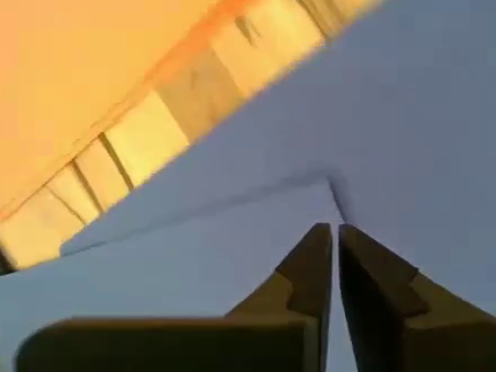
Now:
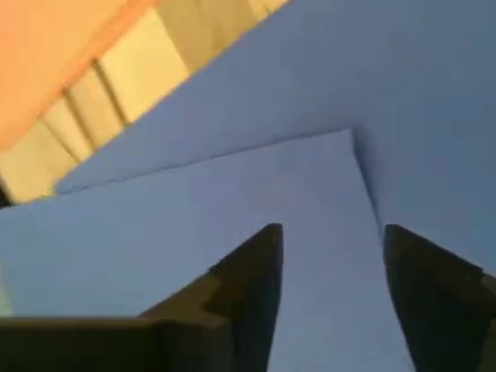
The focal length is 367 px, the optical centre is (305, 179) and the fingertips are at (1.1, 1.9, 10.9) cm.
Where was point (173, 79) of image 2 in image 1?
[174, 148]
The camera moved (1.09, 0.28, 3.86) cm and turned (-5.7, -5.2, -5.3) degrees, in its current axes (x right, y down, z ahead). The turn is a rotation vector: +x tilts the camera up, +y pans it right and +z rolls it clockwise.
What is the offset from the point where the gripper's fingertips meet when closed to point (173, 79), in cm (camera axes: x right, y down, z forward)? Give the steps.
Match in image 1: (174, 148)
Lens distortion: small
Without the rotation = (174, 148) rotated by (5.7, 5.2, 5.3) degrees = (214, 102)
Disparity in x = 214 − 173 = 41 px
Pixels from centre = 214 − 305 = -91 px
Depth = (focal length × move right − pixels from centre × move ahead) / disparity = (367 × 1.09 − (-91) × 3.86) / 41 = (400.03 − (-351.26)) / 41 = 751.29 / 41 = 18.3 cm
Right of the camera = (x − centre x) × depth / focal length = (173 − 305) × 18.3 / 367 = -6.6 cm
Down from the camera = (y − centre y) × depth / focal length = (79 − 179) × 18.3 / 367 = -5.0 cm
From the fingertips = (right, down, depth) − fingertips = (-6.6, -5.0, 18.3) − (1.1, 1.9, 10.9) = (-7.7, -6.9, 7.4) cm
Is that point where the fingertips would close? no
